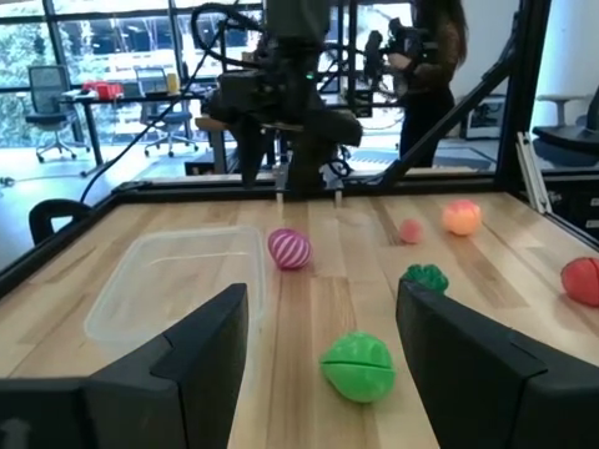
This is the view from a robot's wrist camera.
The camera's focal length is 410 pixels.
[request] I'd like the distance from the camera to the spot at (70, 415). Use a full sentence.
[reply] The image puts the spot at (70, 415) at a depth of 35 mm.
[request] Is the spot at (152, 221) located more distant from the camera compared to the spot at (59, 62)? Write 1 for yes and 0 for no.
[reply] 0
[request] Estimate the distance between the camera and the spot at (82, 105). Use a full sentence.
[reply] From the viewpoint of this photo, the spot at (82, 105) is 3878 mm away.
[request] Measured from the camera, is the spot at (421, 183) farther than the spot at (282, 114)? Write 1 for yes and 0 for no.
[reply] 1
